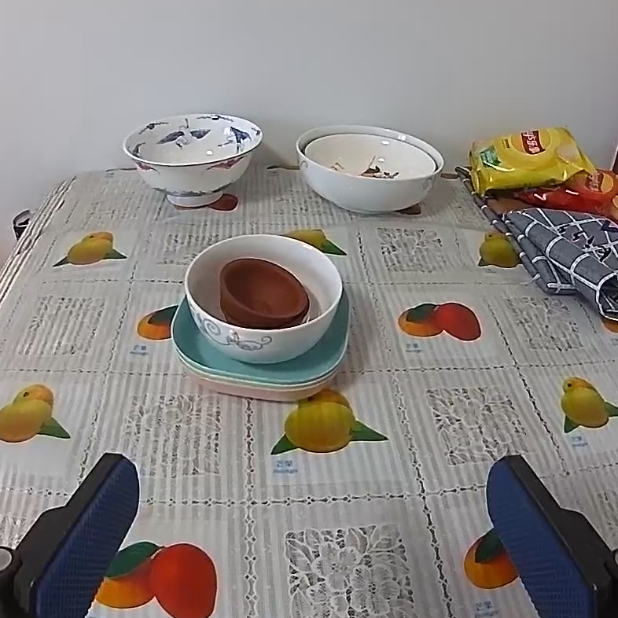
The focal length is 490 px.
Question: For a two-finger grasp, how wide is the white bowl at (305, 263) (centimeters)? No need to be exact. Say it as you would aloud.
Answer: twelve centimetres

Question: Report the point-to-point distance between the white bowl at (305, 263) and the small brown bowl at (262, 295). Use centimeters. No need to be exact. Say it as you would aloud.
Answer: five centimetres

